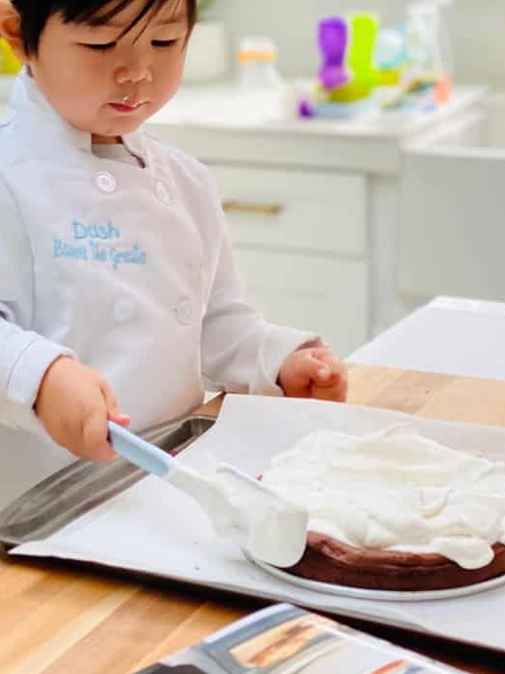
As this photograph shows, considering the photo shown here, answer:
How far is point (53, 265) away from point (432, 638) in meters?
0.45

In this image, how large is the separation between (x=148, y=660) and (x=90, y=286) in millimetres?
408

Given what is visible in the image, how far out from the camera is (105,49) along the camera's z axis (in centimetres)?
113

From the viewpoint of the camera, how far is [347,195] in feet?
8.38

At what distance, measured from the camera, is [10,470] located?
1.20 m

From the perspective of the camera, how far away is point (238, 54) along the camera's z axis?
3.18 m

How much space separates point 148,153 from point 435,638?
0.56 metres

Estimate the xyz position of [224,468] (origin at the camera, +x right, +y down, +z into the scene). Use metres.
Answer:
(-0.02, 0.08, 0.94)

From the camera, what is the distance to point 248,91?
301 cm

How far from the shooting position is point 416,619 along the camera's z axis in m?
0.85

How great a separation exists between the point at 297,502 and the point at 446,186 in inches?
63.4

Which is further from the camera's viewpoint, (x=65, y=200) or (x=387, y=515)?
(x=65, y=200)

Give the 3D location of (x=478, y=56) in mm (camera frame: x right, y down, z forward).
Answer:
(458, -570, 3104)

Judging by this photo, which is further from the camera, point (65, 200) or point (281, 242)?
point (281, 242)

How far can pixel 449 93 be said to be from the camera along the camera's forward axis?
113 inches

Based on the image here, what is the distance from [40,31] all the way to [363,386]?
0.41m

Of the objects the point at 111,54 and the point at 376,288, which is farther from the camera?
the point at 376,288

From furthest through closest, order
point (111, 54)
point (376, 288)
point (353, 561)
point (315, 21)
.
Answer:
point (315, 21), point (376, 288), point (111, 54), point (353, 561)

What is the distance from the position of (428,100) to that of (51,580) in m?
1.95

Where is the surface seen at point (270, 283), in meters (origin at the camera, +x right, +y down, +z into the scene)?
(0.03, -0.09, 2.64)

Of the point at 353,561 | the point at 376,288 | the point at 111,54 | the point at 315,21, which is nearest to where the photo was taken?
the point at 353,561

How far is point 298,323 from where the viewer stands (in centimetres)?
263

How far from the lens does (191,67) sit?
3.20 m
